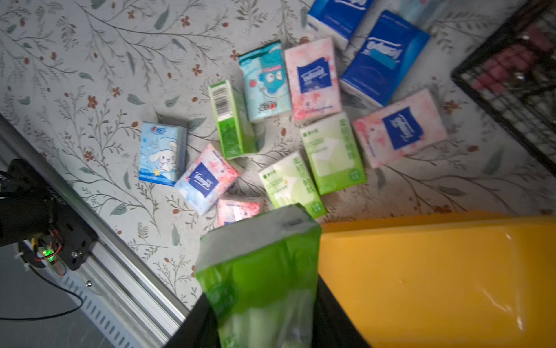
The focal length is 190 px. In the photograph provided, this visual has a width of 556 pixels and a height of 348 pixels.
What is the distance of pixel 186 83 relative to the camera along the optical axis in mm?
273

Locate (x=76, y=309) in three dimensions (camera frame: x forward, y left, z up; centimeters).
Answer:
(32.8, 32.5, -22.0)

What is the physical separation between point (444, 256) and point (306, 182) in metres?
0.172

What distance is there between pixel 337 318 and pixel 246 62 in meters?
0.234

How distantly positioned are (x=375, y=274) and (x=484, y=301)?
10.9 cm

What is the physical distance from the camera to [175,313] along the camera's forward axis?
295 mm

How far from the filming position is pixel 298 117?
218 millimetres

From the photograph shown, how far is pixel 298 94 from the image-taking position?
0.705 ft

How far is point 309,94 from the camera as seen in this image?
0.212 metres

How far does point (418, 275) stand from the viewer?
223 mm

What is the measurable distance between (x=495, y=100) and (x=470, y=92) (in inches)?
0.91

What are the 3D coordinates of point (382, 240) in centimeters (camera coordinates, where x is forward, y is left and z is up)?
(22.7, -13.2, -7.6)

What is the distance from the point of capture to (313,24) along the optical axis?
21.8 cm

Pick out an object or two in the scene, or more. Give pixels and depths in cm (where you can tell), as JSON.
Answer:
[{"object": "green soft plastic-wrapped packet", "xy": [259, 265]}, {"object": "shallow yellow plastic storage box", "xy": [435, 271], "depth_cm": 21.9}]

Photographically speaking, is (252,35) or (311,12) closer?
(311,12)

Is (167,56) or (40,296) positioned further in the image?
(40,296)

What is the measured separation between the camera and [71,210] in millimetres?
318

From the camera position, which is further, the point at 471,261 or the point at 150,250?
the point at 150,250
